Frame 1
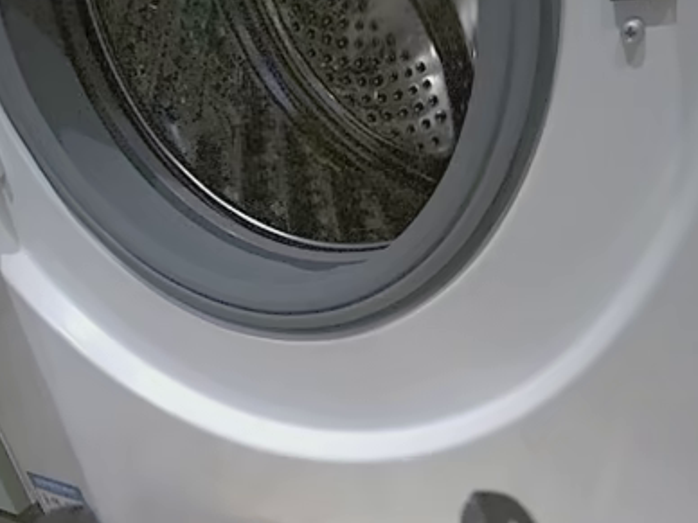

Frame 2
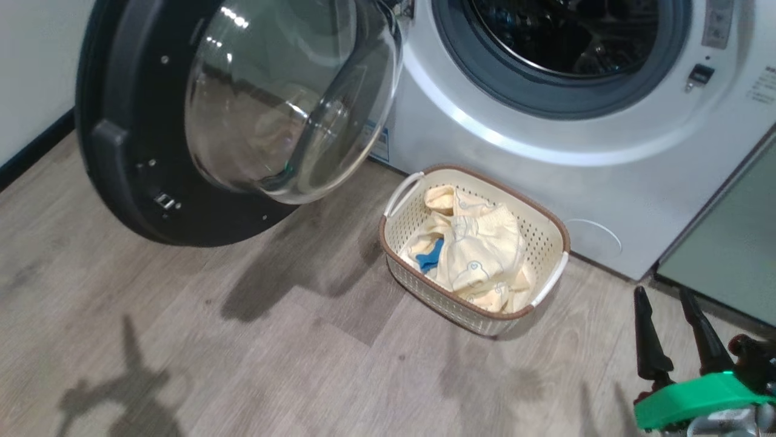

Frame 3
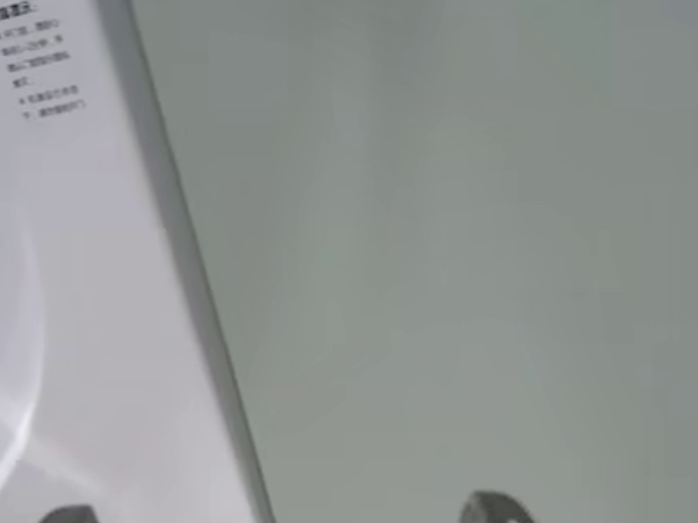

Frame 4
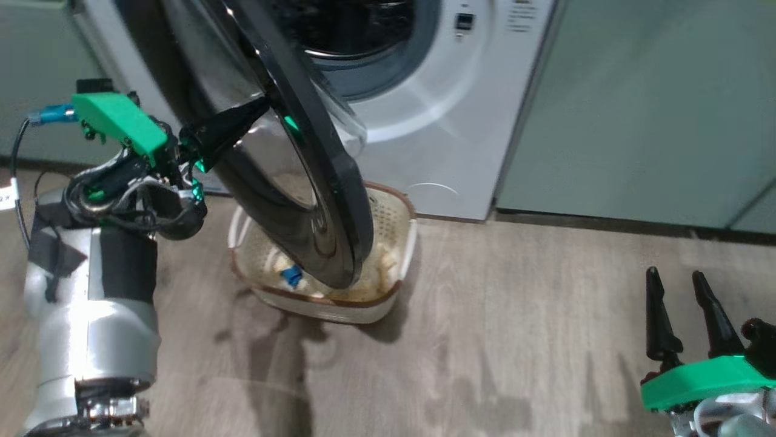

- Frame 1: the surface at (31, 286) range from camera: 22.8 in
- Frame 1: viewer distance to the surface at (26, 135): 20.7 in
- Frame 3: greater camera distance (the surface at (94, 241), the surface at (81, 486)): the surface at (81, 486)
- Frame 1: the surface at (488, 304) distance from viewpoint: 16.9 in
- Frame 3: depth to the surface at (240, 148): 15.4 in
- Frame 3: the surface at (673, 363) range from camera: 16.9 in
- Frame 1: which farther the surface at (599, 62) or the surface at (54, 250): the surface at (54, 250)
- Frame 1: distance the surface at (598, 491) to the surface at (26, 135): 14.9 in
